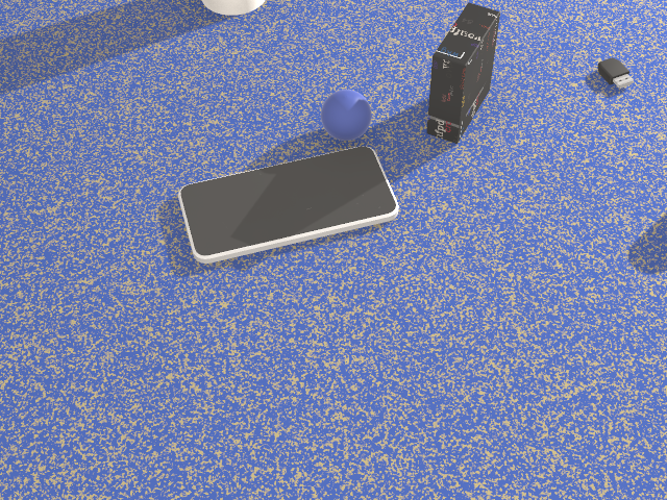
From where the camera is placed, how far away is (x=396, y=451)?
646mm

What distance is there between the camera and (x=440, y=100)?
0.784 meters

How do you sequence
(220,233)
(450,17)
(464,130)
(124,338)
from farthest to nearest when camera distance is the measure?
(450,17)
(464,130)
(220,233)
(124,338)

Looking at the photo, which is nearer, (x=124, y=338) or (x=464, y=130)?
(x=124, y=338)

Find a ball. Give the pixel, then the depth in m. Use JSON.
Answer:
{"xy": [346, 115], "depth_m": 0.785}

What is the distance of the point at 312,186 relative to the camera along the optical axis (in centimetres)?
77.5

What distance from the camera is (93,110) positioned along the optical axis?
0.841 m

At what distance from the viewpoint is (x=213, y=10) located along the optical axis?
917 millimetres

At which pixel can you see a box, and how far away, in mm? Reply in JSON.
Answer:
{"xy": [462, 72], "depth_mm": 753}

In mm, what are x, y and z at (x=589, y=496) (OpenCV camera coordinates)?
(155, 150, 626)

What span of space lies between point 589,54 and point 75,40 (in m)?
0.442

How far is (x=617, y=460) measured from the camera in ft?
2.099

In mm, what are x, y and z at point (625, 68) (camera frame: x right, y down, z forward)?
(241, -150, 849)

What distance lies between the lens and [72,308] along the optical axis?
71.9 centimetres

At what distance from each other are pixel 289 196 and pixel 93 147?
0.554 ft

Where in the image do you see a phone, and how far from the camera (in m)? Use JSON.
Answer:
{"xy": [286, 203], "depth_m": 0.765}

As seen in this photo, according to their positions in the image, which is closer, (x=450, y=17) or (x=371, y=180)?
(x=371, y=180)

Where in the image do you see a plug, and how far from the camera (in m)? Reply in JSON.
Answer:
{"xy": [615, 73], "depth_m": 0.845}

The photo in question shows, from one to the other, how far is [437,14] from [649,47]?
18.4 cm

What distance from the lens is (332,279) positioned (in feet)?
2.397

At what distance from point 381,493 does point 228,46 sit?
17.00 inches
